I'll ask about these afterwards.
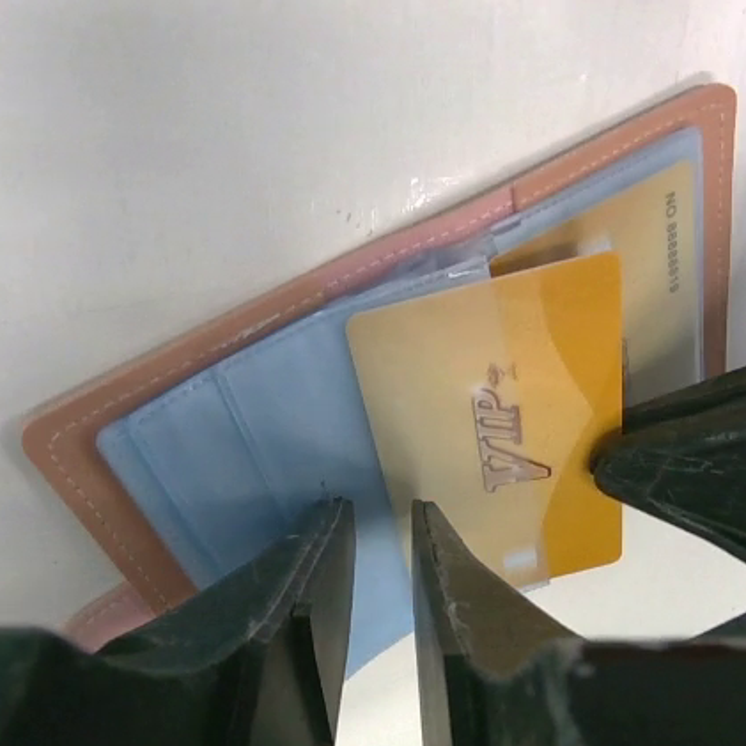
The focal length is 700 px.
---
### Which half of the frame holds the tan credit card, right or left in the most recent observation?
Right.

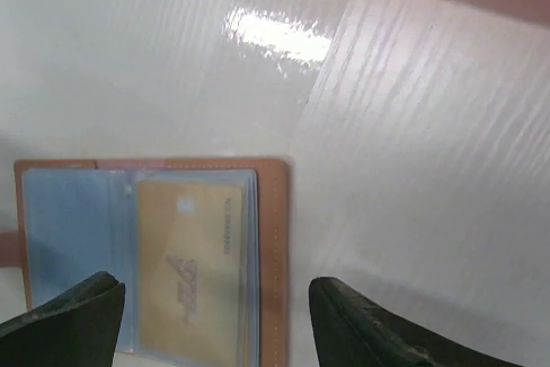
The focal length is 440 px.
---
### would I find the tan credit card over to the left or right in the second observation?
Left.

